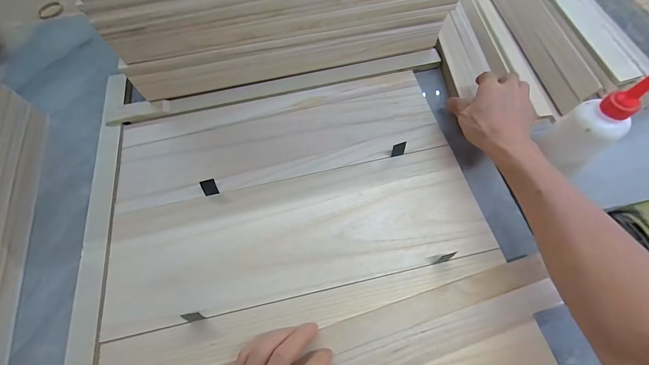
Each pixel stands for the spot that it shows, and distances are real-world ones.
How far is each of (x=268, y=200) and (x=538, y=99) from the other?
42.3 centimetres

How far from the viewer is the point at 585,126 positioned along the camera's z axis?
0.314 metres

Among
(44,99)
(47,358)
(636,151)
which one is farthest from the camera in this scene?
(44,99)

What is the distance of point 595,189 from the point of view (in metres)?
0.368

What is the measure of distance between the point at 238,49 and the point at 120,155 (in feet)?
0.766

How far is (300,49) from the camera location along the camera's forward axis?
0.420m

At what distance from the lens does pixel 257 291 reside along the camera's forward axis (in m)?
0.333

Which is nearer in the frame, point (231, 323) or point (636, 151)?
point (231, 323)

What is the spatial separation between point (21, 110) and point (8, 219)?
167 millimetres

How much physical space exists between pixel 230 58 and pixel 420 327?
42.3cm

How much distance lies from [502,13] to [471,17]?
5.7 cm

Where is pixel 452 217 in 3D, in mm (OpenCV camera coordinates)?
(166, 46, 364)

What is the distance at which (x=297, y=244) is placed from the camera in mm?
351

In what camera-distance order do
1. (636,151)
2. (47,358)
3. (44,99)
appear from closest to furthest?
(47,358) → (636,151) → (44,99)

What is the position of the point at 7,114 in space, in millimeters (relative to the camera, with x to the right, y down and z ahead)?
(-437, -93, 387)

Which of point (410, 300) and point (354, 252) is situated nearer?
point (410, 300)

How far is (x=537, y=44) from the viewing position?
448 mm

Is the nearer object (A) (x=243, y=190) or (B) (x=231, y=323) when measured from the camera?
(B) (x=231, y=323)

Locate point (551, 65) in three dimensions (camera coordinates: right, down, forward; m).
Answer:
(0.346, -0.178, 0.428)

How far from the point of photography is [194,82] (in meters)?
0.425

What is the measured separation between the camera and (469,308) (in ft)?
1.008

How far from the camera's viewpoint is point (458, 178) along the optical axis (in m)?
0.381

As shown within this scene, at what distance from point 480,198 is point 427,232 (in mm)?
96
